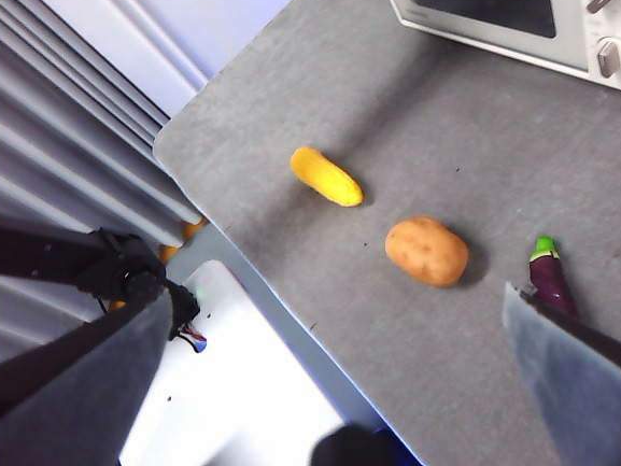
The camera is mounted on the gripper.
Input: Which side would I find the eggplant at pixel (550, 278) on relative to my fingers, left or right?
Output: Confirmed: right.
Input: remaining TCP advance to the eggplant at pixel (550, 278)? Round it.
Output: It's 27 cm.
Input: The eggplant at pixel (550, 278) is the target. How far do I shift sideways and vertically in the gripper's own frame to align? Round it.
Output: Move 18 cm to the right and 15 cm down.
